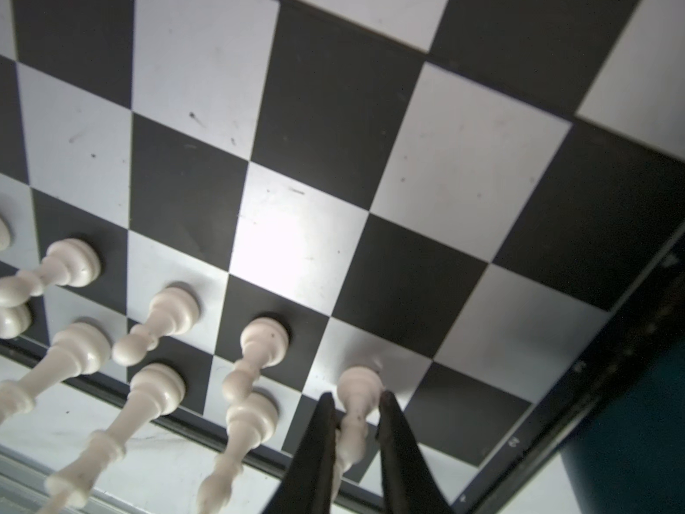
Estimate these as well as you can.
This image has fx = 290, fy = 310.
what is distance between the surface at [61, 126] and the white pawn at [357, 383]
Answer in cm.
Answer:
11.7 centimetres
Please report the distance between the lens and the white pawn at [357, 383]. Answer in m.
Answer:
0.098 metres
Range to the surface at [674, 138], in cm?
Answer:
6.0 centimetres
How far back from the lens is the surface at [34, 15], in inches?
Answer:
3.1 inches
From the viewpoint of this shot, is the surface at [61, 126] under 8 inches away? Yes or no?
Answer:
Yes
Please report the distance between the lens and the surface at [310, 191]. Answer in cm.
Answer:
8.1 centimetres
